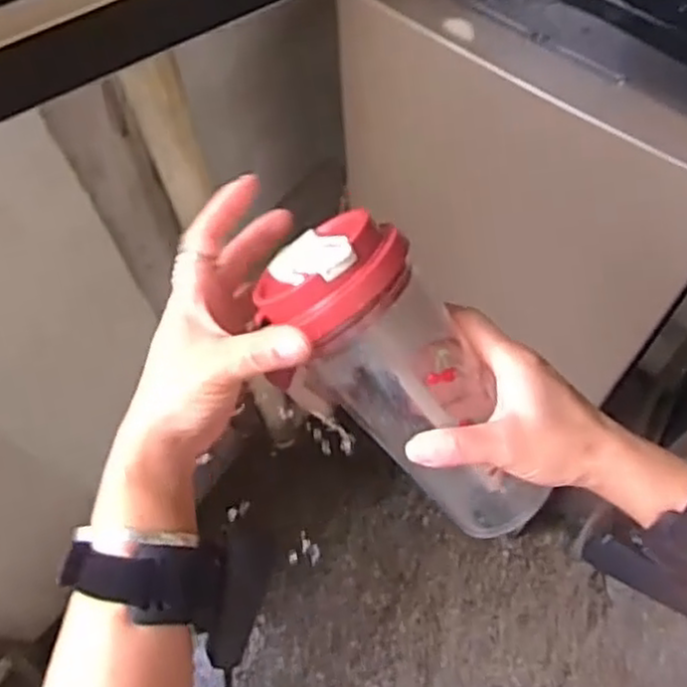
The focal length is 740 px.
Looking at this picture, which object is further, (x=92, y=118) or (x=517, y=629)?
(x=517, y=629)

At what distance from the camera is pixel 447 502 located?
1.457 ft

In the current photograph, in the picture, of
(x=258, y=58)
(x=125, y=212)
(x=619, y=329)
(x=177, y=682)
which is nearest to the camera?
(x=177, y=682)

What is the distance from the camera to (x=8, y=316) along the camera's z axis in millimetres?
761

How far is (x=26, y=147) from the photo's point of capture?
27.28 inches

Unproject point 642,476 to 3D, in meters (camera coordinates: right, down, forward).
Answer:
(0.152, 0.068, 0.371)

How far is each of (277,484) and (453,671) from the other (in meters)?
0.488

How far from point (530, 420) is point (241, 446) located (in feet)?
3.874

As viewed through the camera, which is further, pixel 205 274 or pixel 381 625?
pixel 381 625

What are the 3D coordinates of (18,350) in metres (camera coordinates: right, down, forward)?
(-0.337, 0.007, 0.785)

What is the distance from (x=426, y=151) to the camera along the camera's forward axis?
0.660 meters

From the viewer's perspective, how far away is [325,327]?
35.2 centimetres

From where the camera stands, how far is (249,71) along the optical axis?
1.030 m

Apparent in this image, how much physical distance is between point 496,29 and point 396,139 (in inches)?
5.42

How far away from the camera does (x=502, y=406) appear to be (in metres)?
0.388

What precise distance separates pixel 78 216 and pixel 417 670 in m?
1.047

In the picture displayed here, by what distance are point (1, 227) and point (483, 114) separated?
46.0 centimetres

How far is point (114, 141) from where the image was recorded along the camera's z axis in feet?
2.763

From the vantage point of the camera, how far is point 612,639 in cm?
141.9

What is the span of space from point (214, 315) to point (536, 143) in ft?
1.167

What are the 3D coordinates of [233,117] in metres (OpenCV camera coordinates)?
(-0.153, -0.313, 1.030)

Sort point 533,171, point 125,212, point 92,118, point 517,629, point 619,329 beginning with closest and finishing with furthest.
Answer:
point 533,171
point 619,329
point 92,118
point 125,212
point 517,629

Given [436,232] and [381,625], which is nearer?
[436,232]
